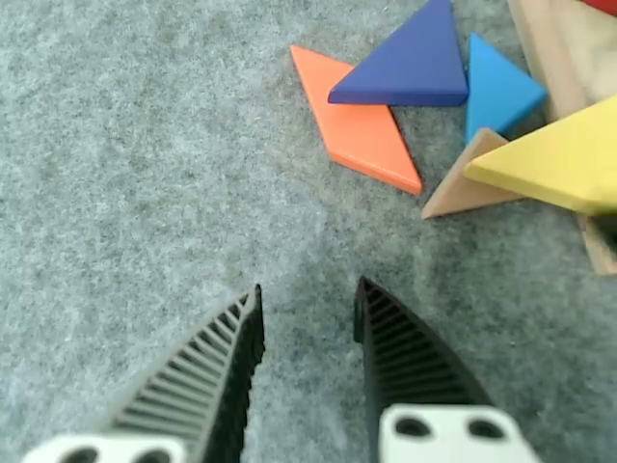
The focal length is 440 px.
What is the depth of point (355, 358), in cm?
13.4
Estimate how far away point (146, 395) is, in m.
0.086
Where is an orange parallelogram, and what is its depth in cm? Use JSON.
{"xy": [357, 135], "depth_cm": 14.4}
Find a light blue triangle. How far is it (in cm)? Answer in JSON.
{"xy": [496, 92], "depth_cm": 13.8}
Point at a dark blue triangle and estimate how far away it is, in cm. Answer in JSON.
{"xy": [410, 68], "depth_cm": 14.2}
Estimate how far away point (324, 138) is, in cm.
14.5
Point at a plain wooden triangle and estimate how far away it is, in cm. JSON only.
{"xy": [463, 184], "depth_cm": 13.2}
